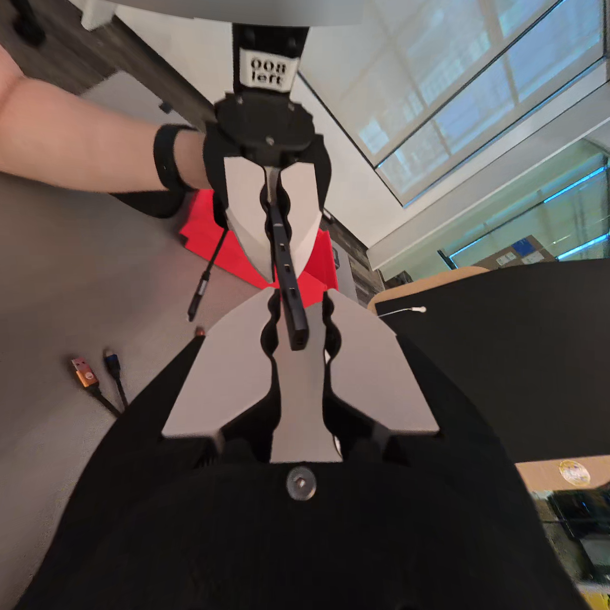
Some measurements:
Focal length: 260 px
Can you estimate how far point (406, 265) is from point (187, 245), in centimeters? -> About 370.6 centimeters.
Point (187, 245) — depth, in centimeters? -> Roughly 41.7 centimeters from the viewpoint.
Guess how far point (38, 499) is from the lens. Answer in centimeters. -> Around 20.0 centimeters.
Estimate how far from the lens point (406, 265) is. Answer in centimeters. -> Point (406, 265) sits about 369.8 centimeters away.
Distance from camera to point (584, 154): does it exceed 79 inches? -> yes
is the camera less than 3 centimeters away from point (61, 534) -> no
